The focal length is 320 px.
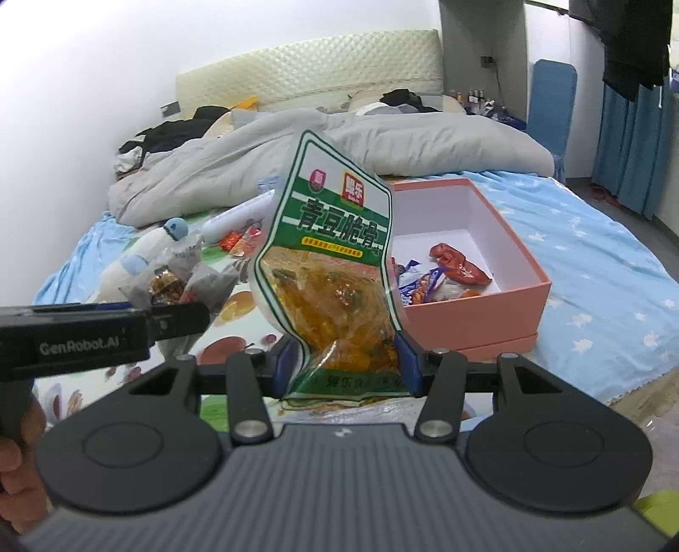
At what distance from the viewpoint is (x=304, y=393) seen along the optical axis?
126mm

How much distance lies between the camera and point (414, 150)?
2.843 feet

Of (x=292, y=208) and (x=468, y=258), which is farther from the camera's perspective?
(x=468, y=258)

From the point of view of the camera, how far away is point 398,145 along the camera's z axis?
2.872ft

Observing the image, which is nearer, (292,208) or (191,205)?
(292,208)

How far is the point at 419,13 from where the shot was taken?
1.607 metres

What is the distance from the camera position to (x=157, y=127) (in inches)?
60.70

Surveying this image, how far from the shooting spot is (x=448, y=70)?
1.789 m

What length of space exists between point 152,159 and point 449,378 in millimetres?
1725

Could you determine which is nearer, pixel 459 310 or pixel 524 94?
pixel 459 310

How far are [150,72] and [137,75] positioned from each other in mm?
121

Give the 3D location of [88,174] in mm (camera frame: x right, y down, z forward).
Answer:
(-1581, -547, 1415)

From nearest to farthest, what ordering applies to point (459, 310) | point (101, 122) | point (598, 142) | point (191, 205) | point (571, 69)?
point (459, 310)
point (191, 205)
point (571, 69)
point (101, 122)
point (598, 142)

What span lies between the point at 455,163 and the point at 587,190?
1.812m

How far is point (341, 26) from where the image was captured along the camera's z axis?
1666 millimetres

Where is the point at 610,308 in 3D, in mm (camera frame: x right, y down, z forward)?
(456, 77, 392)

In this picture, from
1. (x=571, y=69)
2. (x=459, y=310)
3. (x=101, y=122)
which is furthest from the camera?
(x=101, y=122)

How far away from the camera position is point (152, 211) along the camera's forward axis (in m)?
0.881

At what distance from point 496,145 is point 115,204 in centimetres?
141.8

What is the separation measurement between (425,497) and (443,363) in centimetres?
5.3

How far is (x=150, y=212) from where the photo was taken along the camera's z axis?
884 millimetres

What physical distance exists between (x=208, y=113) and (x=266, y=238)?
6.108 ft

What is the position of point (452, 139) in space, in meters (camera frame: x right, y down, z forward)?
(0.325, -0.373, 0.861)
